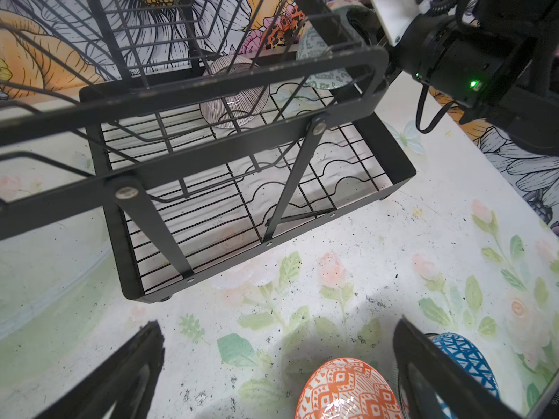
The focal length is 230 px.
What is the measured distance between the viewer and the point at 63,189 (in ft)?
0.283

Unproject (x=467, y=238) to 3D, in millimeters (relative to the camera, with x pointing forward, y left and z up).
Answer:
(419, -333, -48)

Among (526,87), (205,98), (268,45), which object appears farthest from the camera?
(268,45)

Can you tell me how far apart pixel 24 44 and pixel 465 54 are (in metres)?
0.562

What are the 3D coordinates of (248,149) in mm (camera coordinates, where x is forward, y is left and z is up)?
(119, 16, 29)

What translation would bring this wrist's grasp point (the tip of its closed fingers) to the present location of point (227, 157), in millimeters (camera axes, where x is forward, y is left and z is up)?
(20, 25, 72)

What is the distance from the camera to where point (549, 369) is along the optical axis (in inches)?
14.07

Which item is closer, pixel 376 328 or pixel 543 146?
pixel 543 146

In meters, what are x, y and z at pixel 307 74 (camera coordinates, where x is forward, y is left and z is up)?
(0.097, -0.012, 0.053)

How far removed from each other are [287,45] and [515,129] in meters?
0.510

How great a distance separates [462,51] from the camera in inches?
8.51

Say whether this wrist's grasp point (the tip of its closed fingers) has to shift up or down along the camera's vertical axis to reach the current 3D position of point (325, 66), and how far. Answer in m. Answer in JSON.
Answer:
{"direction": "up", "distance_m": 0.105}

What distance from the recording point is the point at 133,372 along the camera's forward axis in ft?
0.246

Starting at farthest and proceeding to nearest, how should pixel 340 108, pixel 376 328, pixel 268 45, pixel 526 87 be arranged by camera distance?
pixel 268 45
pixel 376 328
pixel 526 87
pixel 340 108

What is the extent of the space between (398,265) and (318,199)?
159 millimetres

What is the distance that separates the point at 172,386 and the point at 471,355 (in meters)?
0.341

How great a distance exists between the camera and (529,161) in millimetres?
509

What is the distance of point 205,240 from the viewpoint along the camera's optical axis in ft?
1.088

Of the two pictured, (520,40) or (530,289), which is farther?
(530,289)

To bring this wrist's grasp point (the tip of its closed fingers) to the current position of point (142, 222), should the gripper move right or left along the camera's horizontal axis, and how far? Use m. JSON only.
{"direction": "left", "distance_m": 0.070}

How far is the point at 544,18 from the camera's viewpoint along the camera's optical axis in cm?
17.1

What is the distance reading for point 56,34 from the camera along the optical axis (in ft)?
1.083

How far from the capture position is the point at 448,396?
0.231 feet

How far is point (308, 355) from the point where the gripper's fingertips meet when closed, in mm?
247

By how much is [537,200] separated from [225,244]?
673mm

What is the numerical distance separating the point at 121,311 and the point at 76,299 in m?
0.053

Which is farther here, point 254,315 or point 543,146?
point 254,315
